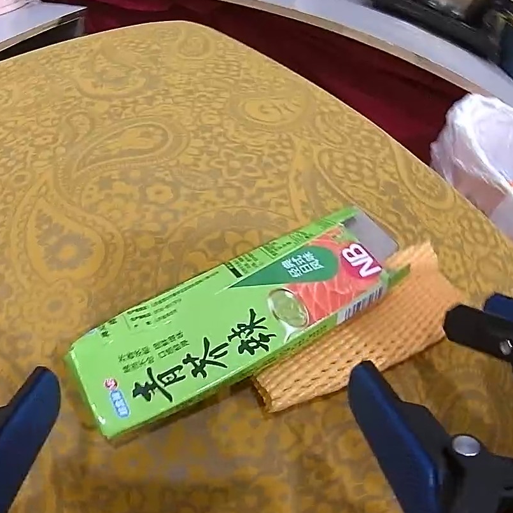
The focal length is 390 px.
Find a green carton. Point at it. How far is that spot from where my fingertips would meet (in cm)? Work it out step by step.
Where the fingertips would meet: at (200, 357), depth ≈ 13.1 cm
Green carton: at (232, 324), depth ≈ 16.7 cm
Ahead = object depth − fingertip depth = 16.7 − 13.1 = 3.6 cm
Right of the fingertips ≈ 1.4 cm
Down from the fingertips ≈ -0.5 cm
Straight-line distance = √(ahead² + right² + down²) = √(3.6² + 1.4² + (-0.5)²) = 3.9 cm
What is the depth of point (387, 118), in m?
0.60
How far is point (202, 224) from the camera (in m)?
0.24
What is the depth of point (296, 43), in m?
0.60
